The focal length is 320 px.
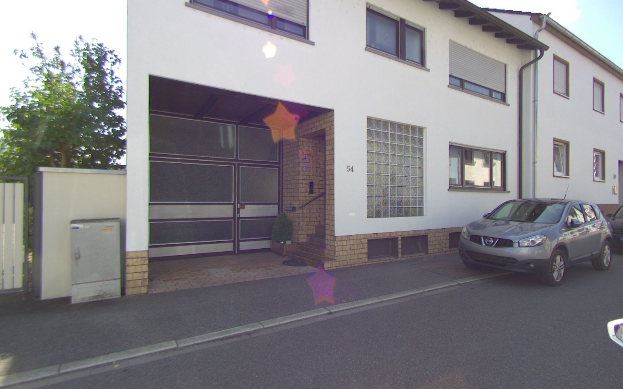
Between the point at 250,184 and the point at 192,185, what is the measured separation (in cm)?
147

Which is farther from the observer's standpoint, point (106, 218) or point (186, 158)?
point (186, 158)

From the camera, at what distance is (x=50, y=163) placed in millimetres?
5349

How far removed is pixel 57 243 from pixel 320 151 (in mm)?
5796

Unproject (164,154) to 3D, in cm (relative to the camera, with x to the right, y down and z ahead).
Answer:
(-345, -94, 735)

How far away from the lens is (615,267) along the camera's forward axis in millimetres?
7399

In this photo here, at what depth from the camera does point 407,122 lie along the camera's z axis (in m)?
8.18

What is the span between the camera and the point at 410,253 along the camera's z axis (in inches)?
322

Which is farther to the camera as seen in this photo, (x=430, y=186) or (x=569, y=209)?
(x=430, y=186)

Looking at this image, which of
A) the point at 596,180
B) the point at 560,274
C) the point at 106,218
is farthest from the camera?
the point at 596,180

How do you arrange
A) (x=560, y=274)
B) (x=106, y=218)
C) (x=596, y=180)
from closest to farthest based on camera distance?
(x=106, y=218) → (x=560, y=274) → (x=596, y=180)

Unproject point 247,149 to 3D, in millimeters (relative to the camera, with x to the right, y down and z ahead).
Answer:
(-1727, -1189, 8349)

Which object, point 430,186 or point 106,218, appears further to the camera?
point 430,186

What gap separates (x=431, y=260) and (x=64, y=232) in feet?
23.7

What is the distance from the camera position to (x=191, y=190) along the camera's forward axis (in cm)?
768

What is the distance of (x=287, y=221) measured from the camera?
329 inches

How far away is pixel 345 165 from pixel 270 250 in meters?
3.22

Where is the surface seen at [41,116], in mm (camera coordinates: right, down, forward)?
(-4144, -1174, 4866)

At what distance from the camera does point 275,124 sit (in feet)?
28.9

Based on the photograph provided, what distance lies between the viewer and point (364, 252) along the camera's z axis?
735cm

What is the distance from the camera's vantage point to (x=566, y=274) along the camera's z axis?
6.67 m

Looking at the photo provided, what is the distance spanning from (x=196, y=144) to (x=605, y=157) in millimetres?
18299

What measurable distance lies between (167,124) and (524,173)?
1119 cm
